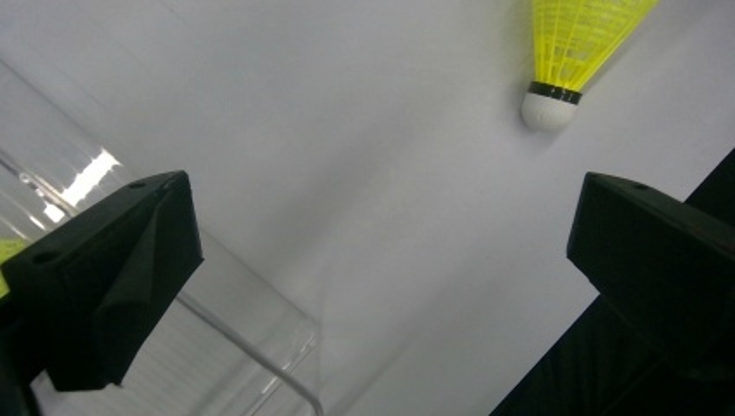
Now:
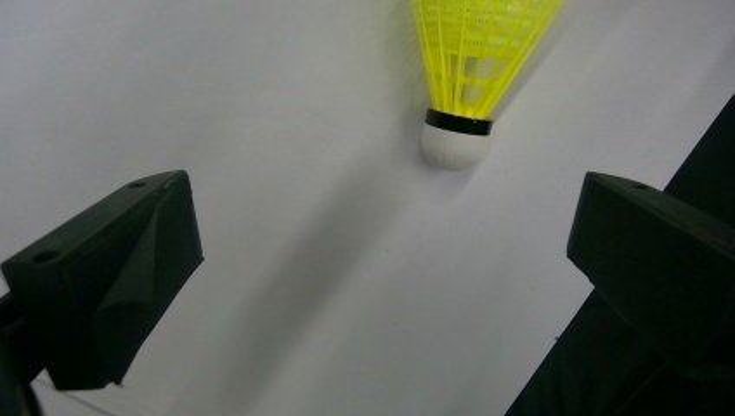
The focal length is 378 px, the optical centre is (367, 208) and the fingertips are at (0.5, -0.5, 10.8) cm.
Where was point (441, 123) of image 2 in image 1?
[543, 91]
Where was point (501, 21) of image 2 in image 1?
[605, 17]
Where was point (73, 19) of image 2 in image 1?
out of view
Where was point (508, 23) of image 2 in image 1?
[610, 19]
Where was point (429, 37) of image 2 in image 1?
[544, 26]
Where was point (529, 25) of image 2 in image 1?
[625, 22]
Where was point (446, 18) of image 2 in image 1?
[563, 12]
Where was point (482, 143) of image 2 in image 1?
[573, 110]
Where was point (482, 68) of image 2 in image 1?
[582, 52]
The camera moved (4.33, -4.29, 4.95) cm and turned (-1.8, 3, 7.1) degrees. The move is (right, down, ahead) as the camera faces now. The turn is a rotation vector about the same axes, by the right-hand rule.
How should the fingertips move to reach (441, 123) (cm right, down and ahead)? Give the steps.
Same point in image 1: (543, 91)
Lens distortion: small
Corrected for the turn = (543, 91) rotated by (1.8, -3, -7.1) degrees = (505, 61)
Shift in x = 505 − 441 = 64 px
Pixels from centre = 505 − 367 = 138 px
Depth = (focal length × move right − pixels from centre × move ahead) ÷ shift = (378 × 4.33 − 138 × 4.95) ÷ 64 = (1636.74 − 683.1) ÷ 64 = 953.64 ÷ 64 = 14.9 cm
Right of the camera = (x − centre x) × depth ÷ focal length = (441 − 367) × 14.9 ÷ 378 = 2.9 cm
Down from the camera = (y − centre y) × depth ÷ focal length = (123 − 208) × 14.9 ÷ 378 = -3.4 cm
Offset = (right, down, depth) − fingertips = (2.9, -3.4, 14.9) − (0.5, -0.5, 10.8) = (2.4, -2.9, 4.1) cm
Between the fingers? no
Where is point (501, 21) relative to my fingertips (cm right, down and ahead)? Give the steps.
Same point in image 1: (605, 17)
Lens distortion: small
Corrected for the turn = (605, 17) rotated by (1.8, -3, -7.1) degrees = (557, -19)
Shift in x = 557 − 501 = 56 px
Pixels from centre = 557 − 367 = 190 px
Depth = (focal length × move right − pixels from centre × move ahead) ÷ shift = (378 × 4.33 − 190 × 4.95) ÷ 56 = (1636.74 − 940.5) ÷ 56 = 696.24 ÷ 56 = 12.4 cm
Right of the camera = (x − centre x) × depth ÷ focal length = (501 − 367) × 12.4 ÷ 378 = 4.4 cm
Down from the camera = (y − centre y) × depth ÷ focal length = (21 − 208) × 12.4 ÷ 378 = -6.1 cm
Offset = (right, down, depth) − fingertips = (4.4, -6.1, 12.4) − (0.5, -0.5, 10.8) = (3.9, -5.6, 1.6) cm
Between the fingers? no
